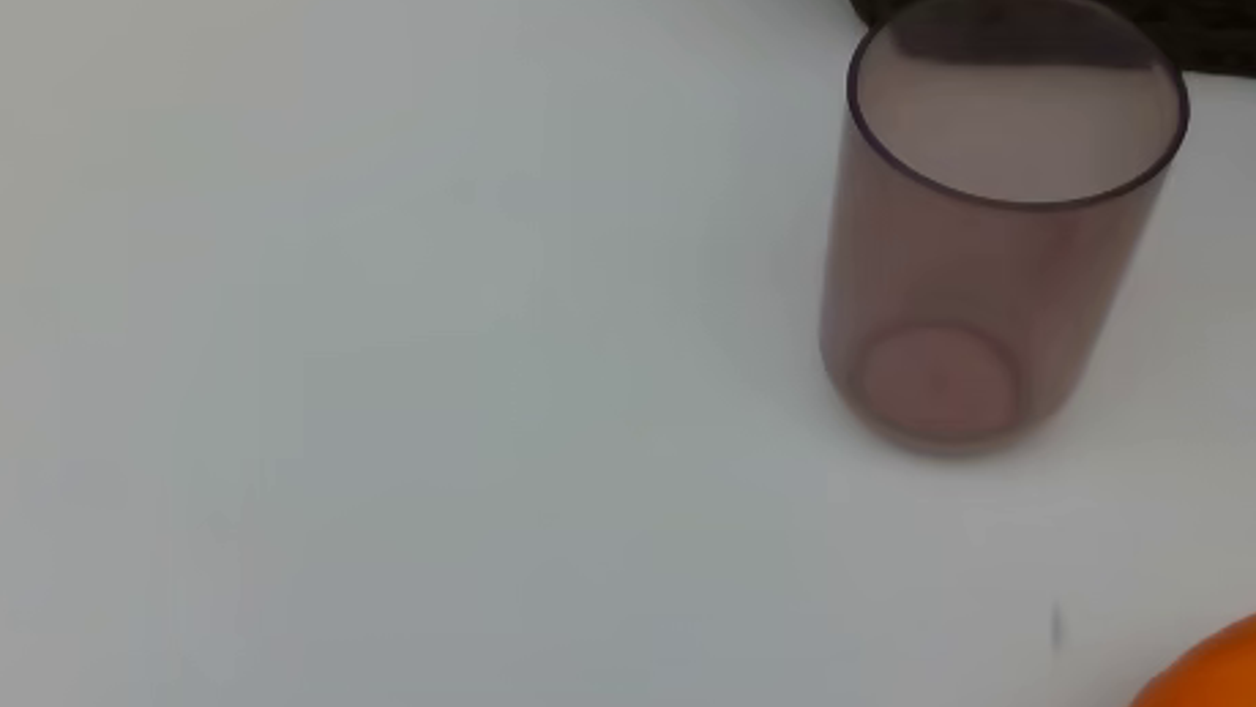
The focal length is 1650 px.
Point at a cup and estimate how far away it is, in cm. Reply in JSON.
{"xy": [1014, 126], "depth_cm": 36.6}
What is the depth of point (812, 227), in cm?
43.9
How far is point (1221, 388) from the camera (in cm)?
39.8
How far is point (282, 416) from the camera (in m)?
0.407
